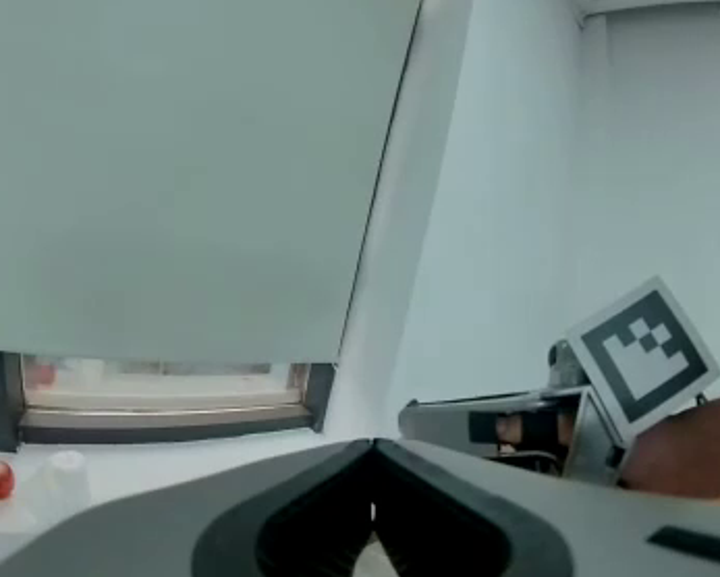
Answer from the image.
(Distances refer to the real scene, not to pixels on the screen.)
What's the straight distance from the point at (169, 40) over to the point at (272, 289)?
62.6 cm
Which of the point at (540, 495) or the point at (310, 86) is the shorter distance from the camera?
The point at (540, 495)
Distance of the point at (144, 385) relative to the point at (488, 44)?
158.9 cm
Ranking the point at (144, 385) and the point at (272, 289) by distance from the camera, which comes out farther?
The point at (144, 385)
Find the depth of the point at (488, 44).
78.9 cm
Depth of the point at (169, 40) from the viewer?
50.9 cm
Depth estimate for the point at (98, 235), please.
53.0 cm
